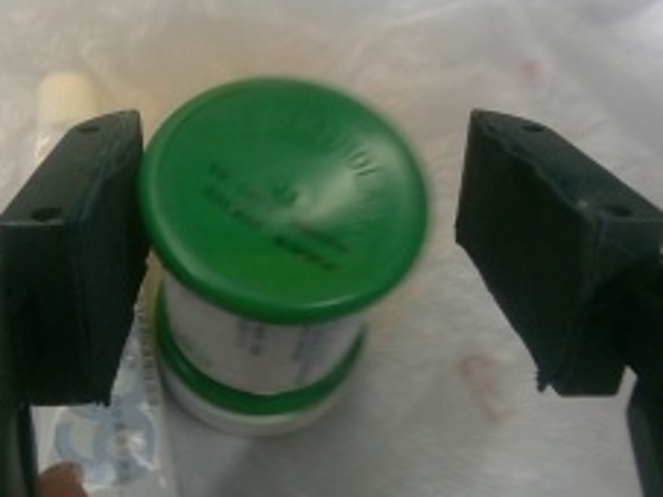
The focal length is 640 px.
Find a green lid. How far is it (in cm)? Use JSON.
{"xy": [281, 191], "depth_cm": 8.4}
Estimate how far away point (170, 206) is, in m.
0.081
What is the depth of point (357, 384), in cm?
12.4
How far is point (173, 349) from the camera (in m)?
0.106
